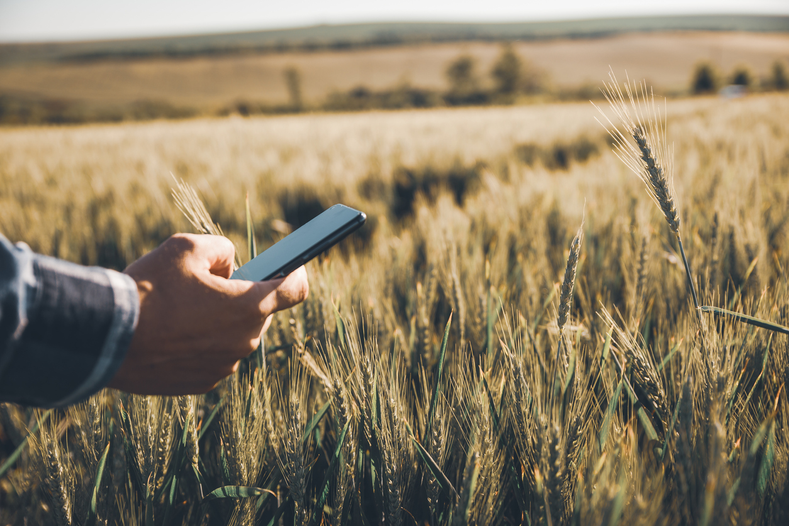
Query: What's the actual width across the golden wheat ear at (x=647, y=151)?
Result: ~43 mm.
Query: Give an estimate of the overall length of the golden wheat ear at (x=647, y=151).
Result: ~240 mm.
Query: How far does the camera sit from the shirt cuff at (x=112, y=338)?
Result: ~343 mm.
